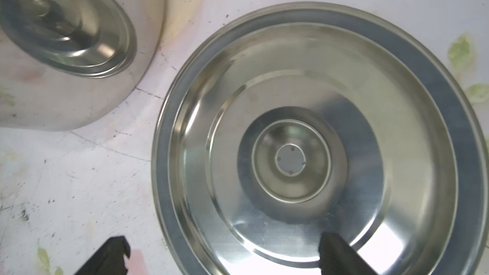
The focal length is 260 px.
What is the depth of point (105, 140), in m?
0.287
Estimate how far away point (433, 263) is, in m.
0.180
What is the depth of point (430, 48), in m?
0.207
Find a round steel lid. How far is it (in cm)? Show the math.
Location: (318, 130)
Edges: (154, 193), (483, 143)
Size in pixels = √((483 − 154)² + (193 − 143)²) = 333 px
True size ≈ 26.6 cm
Distance from the camera = focal length × true size / size in pixels = 260 × 26.6 / 333 = 20.8 cm
